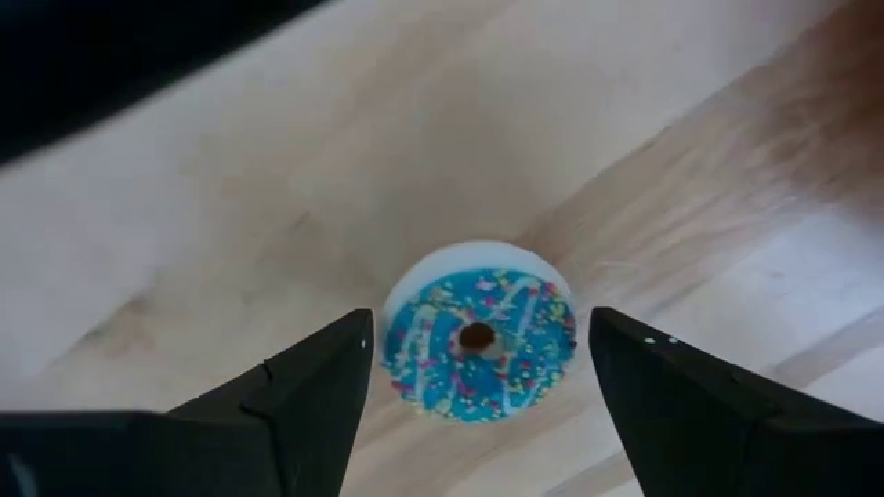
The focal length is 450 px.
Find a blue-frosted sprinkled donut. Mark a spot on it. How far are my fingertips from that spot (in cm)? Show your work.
Where the fingertips would meet: at (487, 331), depth ≈ 11.0 cm
Blue-frosted sprinkled donut: at (471, 387), depth ≈ 11.2 cm
Ahead = object depth - fingertip depth = 11.2 - 11.0 = 0.2 cm
Right of the fingertips ≈ -0.4 cm
Down from the fingertips ≈ 1.4 cm
Distance = √(ahead² + right² + down²) = √(0.2² + (-0.4)² + 1.4²) = 1.5 cm
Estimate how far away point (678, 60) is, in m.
0.101
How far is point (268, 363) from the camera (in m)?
0.076
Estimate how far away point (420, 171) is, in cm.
10.6
